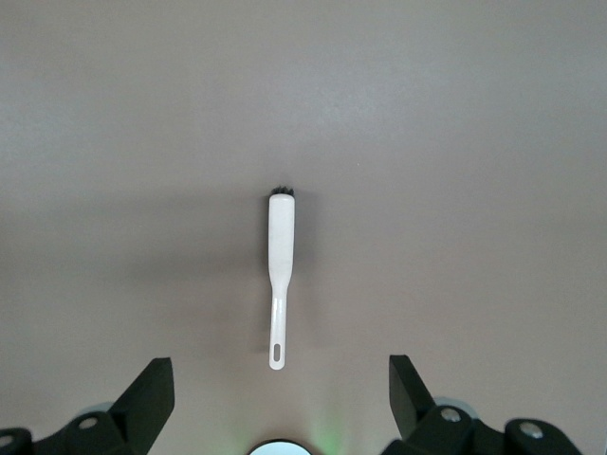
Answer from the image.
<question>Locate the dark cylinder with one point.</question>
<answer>I can't spot any dark cylinder.</answer>
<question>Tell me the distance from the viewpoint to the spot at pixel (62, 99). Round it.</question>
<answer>55 centimetres.</answer>
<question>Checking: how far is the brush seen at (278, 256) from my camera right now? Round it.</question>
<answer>57 centimetres.</answer>
